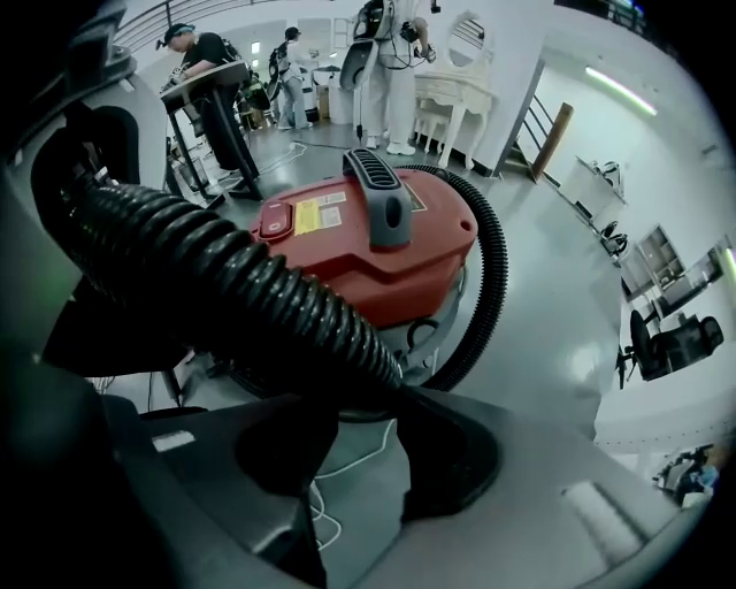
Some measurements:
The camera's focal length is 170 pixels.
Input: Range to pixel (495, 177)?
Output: 1.357 meters
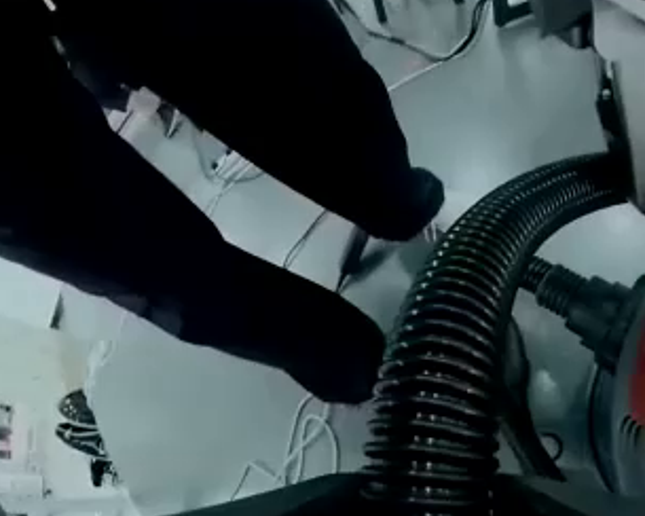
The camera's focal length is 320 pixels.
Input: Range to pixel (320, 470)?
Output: 0.588 meters
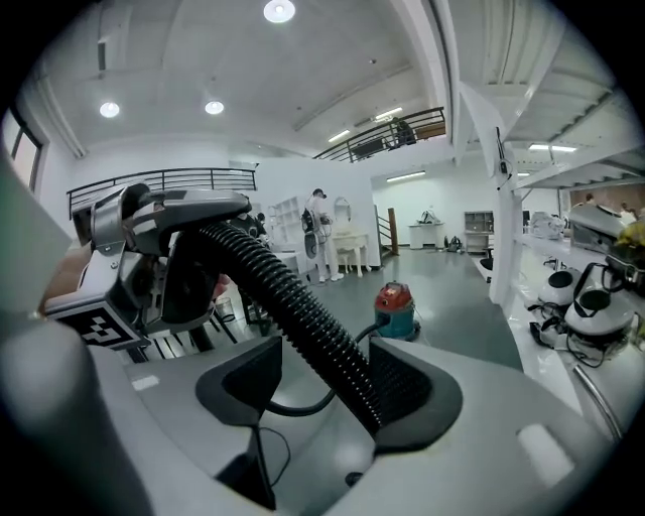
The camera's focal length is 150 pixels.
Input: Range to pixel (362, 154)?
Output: 4.204 meters
